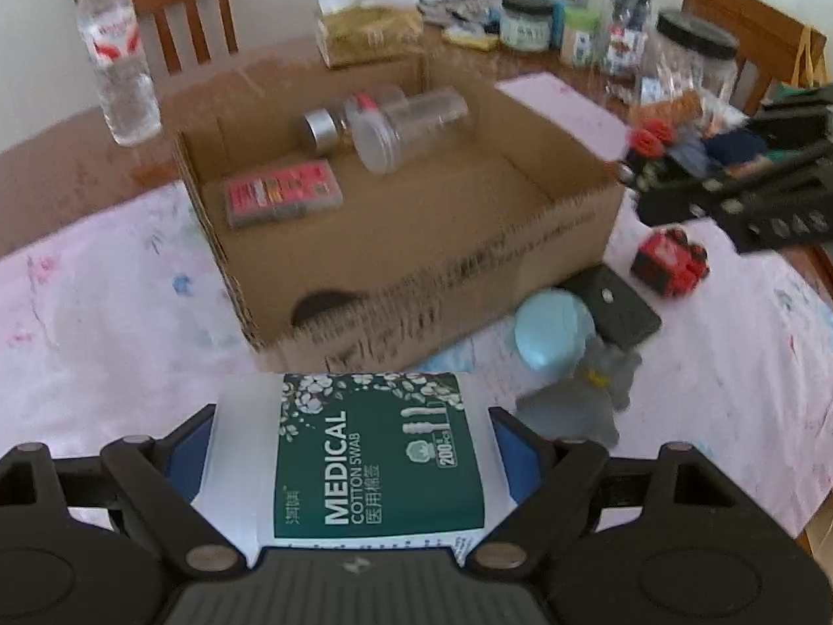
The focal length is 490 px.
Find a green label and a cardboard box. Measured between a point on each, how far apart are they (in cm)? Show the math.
Green label: at (374, 453), depth ≈ 11.9 cm
Cardboard box: at (444, 243), depth ≈ 33.5 cm
Offset across the image ≈ 9.5 cm
Depth offset = 33.5 - 11.9 = 21.6 cm
Distance = √(offset across the image² + depth offset²) = √(9.5² + 21.6²) = 23.6 cm
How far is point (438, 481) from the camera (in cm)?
11.4
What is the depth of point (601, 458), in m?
0.086
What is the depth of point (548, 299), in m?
0.288
